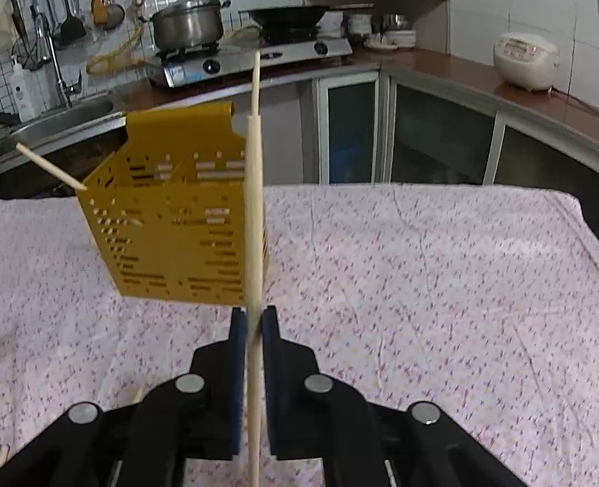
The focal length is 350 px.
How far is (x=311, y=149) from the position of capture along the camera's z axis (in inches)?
50.93

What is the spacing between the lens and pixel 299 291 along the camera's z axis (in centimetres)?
33.3

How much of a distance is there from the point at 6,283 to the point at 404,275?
0.48 meters

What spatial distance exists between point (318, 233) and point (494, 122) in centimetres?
87.5

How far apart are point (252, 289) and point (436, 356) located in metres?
0.22

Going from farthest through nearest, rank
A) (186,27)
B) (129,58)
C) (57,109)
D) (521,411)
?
(129,58) > (57,109) > (186,27) > (521,411)

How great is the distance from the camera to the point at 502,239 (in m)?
0.38

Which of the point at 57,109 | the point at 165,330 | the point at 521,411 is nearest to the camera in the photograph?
the point at 521,411

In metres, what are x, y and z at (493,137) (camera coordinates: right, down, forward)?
(0.620, -0.316, 0.935)

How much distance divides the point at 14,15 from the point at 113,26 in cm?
43.5

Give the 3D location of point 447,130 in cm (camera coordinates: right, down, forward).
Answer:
(54.7, -39.5, 113.2)

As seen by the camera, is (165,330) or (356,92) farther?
(356,92)

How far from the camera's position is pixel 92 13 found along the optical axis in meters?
0.94

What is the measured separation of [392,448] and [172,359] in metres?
0.24

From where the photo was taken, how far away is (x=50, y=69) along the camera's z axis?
38.69 inches

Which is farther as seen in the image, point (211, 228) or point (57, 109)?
point (57, 109)

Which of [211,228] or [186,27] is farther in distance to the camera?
[186,27]

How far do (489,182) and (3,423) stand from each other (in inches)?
49.82

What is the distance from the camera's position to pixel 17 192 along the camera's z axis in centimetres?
77.5

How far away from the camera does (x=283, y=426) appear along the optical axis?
73 mm

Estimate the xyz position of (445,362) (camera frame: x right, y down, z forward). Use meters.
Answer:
(0.125, 0.100, 0.263)

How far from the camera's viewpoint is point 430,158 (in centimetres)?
127.3

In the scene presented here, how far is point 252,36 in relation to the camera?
1.32 metres
